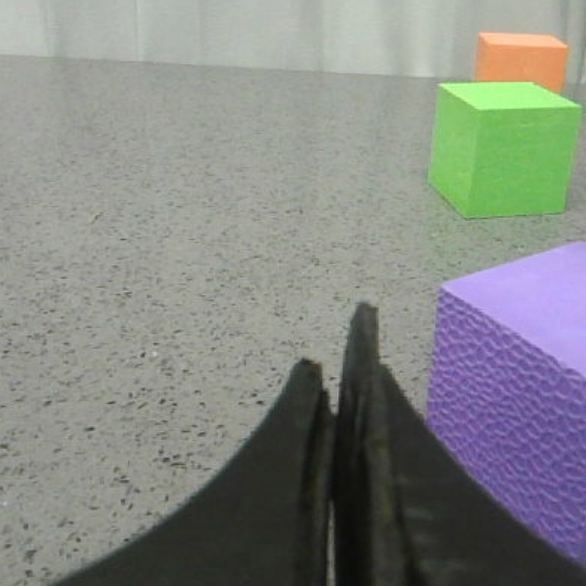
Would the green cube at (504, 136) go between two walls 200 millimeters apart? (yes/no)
Yes
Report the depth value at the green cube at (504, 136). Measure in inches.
15.2 inches
